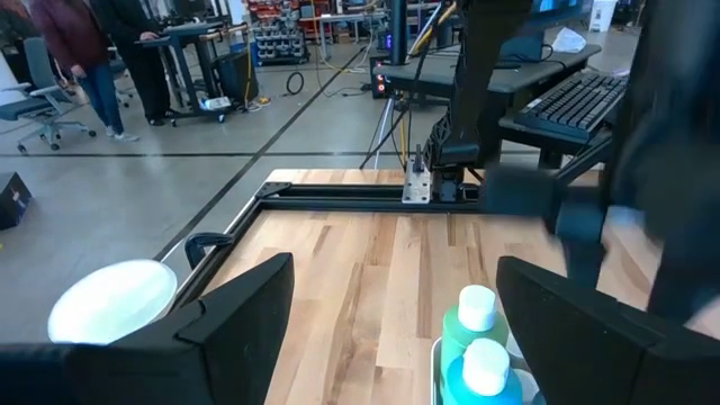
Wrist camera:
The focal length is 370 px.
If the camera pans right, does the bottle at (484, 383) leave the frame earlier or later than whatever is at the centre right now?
later
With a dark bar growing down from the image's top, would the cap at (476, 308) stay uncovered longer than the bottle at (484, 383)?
no
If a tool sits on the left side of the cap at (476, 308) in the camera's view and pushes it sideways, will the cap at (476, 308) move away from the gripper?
yes
